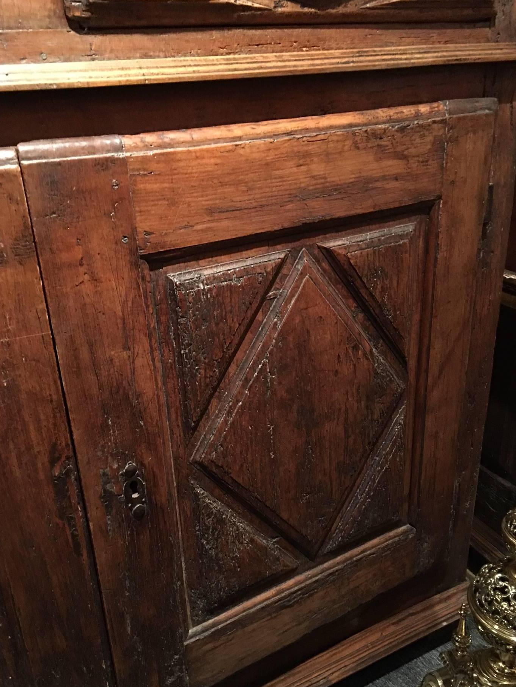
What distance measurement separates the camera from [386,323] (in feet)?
3.18

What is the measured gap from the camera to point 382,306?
3.12ft

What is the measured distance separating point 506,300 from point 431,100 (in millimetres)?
597

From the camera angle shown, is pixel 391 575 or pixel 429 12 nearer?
pixel 429 12

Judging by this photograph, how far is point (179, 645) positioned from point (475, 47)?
3.40 feet

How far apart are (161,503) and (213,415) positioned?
15cm

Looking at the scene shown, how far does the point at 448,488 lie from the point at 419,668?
464 millimetres

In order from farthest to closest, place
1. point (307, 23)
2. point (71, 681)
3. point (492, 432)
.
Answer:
point (492, 432) > point (71, 681) > point (307, 23)

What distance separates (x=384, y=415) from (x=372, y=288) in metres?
0.25

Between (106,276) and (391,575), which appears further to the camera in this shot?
(391,575)

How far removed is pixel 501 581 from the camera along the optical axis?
0.89 metres

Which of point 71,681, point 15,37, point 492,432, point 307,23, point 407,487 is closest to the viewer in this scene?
point 15,37

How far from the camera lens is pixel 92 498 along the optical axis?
81cm

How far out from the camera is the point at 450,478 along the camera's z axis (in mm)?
1176

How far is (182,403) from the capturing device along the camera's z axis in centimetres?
85

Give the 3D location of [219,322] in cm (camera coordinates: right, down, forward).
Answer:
(-5, -3, 82)

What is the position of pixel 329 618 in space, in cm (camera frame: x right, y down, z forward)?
(14, 53, 112)

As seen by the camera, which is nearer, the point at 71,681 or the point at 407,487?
the point at 71,681

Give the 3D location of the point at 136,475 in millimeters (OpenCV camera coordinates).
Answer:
(-172, 187, 827)

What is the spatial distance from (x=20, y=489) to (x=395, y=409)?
63 centimetres

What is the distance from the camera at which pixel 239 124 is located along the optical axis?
759 millimetres

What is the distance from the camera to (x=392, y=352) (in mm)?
1004

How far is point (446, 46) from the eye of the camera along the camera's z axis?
0.84m
